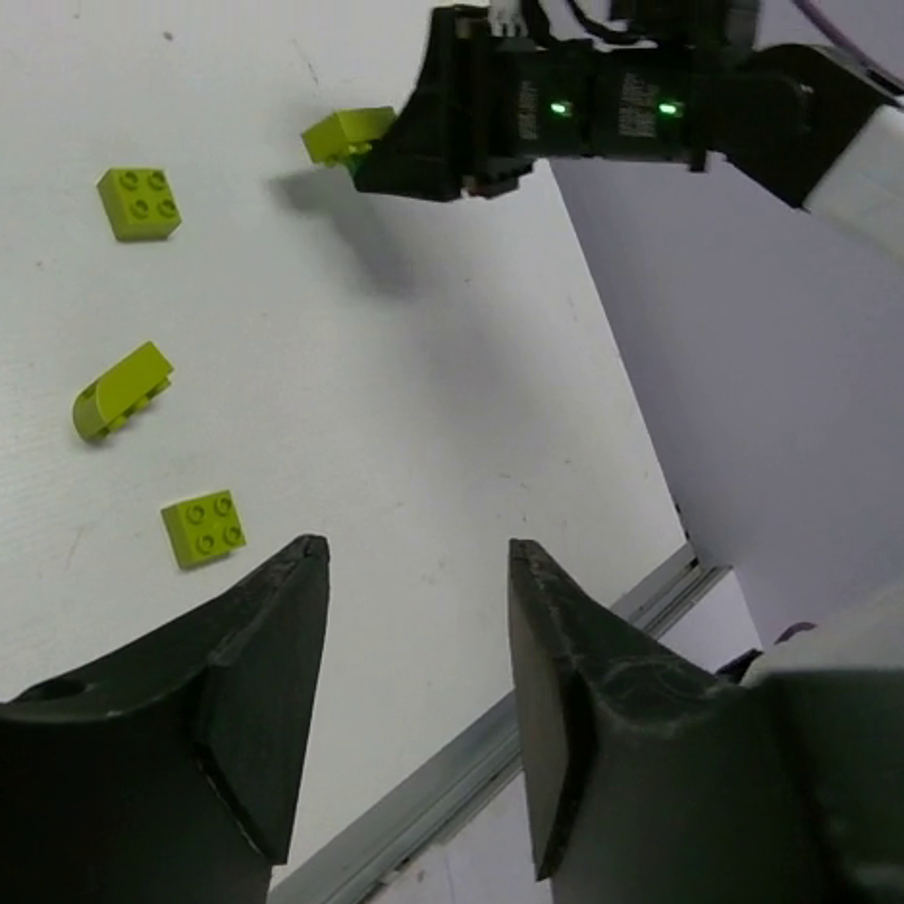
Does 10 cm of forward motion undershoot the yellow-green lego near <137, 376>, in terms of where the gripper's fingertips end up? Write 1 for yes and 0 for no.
1
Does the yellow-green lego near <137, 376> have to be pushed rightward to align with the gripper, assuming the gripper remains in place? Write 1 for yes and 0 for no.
1
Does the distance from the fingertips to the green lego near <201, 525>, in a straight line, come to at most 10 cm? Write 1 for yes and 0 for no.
0
